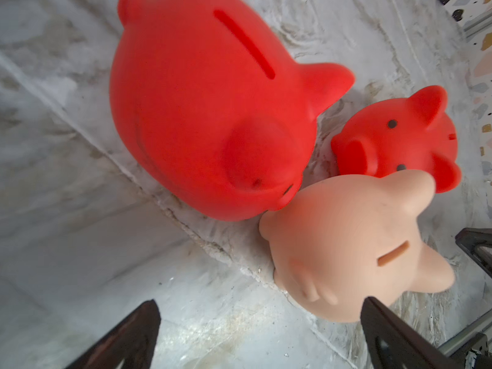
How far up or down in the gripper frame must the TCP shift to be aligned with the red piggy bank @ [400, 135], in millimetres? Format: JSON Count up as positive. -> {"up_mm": 47}
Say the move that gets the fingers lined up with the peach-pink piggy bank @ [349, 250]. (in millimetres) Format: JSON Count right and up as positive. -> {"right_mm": 51, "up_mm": 5}
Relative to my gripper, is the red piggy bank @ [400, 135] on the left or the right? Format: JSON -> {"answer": "right"}
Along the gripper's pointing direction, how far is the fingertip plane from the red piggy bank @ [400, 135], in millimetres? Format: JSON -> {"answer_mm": 122}
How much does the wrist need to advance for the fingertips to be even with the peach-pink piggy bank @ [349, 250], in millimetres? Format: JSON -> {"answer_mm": 31}
